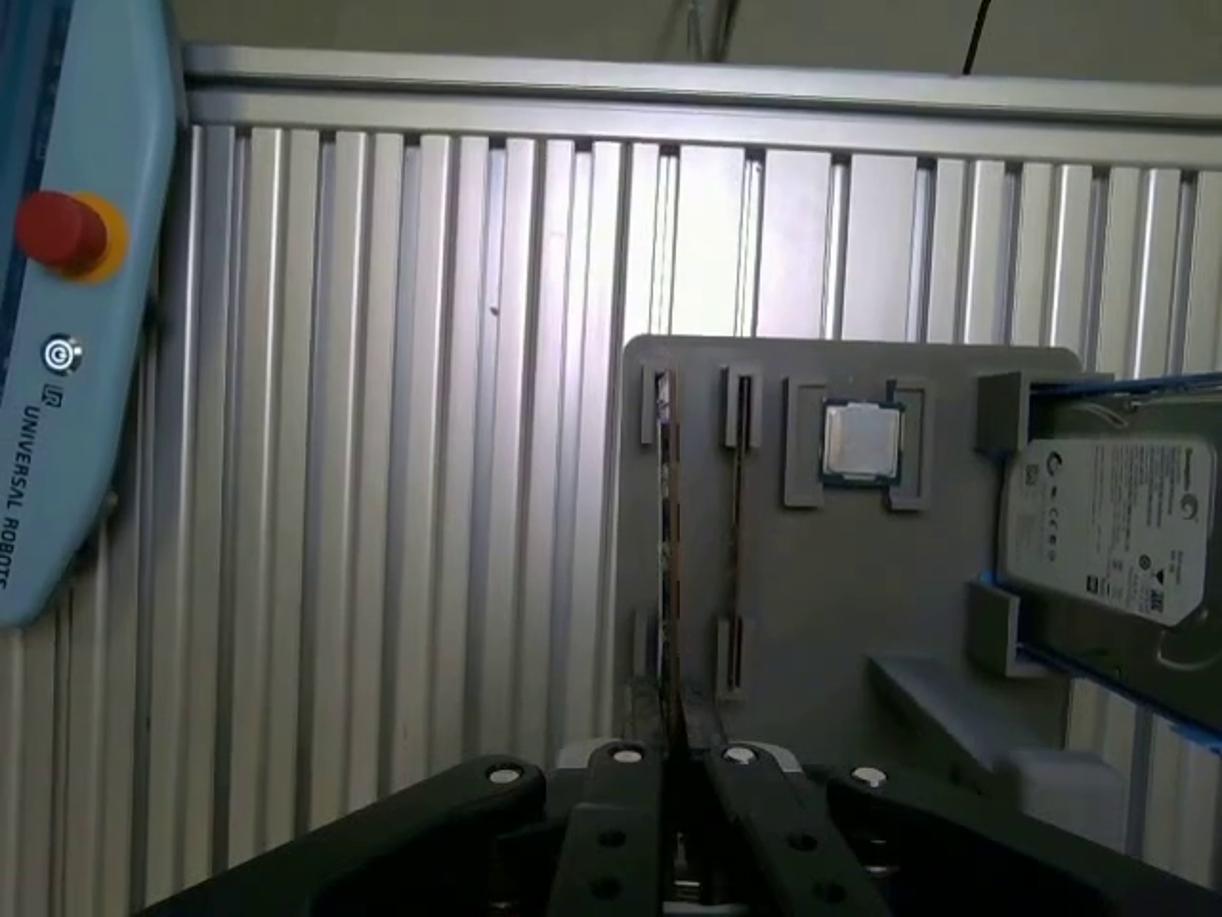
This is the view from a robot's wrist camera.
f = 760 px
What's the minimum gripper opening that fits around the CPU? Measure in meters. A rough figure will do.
~0.03 meters

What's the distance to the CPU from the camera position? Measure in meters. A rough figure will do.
~0.33 meters

